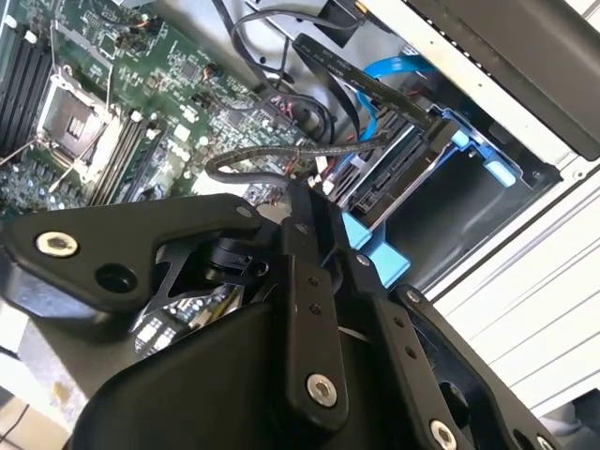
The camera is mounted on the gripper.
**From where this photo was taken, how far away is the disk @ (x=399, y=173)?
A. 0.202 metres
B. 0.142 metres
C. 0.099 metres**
A. 0.202 metres

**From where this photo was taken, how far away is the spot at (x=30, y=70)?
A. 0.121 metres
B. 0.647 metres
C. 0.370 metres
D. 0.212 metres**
C. 0.370 metres

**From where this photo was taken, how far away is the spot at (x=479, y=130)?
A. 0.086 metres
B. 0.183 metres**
B. 0.183 metres

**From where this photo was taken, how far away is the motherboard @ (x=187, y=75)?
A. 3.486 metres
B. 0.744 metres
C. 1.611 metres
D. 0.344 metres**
D. 0.344 metres

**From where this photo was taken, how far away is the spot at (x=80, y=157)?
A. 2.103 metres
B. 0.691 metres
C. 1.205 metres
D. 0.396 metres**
D. 0.396 metres

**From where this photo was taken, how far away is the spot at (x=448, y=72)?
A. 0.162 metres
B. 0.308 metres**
A. 0.162 metres

